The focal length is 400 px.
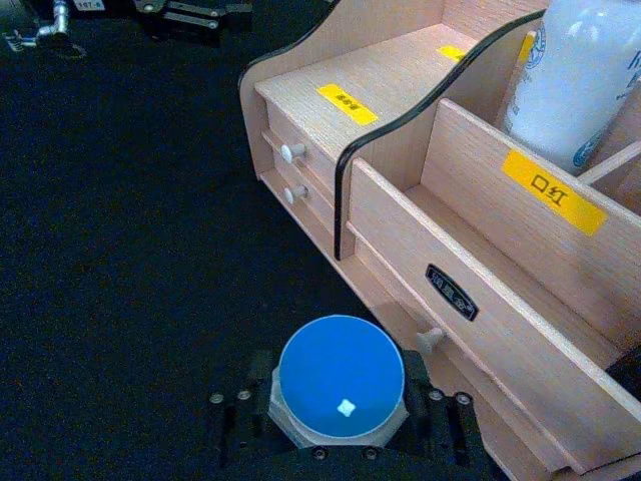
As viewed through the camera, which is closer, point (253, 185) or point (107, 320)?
point (107, 320)

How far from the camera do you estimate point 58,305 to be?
0.252 m

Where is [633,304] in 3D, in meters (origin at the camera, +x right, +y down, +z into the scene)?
(0.133, 0.027, 0.164)

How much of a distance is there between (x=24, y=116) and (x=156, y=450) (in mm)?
362

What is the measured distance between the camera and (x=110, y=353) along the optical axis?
0.758ft

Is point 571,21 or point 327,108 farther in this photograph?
point 327,108

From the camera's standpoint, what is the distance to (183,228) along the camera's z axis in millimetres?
292

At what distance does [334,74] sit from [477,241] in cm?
14.7

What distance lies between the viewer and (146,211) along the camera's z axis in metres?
0.303

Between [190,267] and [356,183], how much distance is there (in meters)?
0.132

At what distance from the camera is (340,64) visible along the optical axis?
0.279 meters

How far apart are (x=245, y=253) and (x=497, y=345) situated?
17.3 centimetres

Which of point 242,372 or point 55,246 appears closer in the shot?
point 242,372

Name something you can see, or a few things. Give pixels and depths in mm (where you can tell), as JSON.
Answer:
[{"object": "facial cleanser", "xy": [581, 79], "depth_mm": 157}, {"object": "tiered storage box", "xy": [481, 252]}, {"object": "watermelon frost", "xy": [342, 379], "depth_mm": 153}]

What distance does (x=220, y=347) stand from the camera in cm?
23.3

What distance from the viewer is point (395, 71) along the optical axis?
0.272 m

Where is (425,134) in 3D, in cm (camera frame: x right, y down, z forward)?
(6.0, -6.0, 22.2)

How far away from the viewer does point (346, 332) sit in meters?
0.162
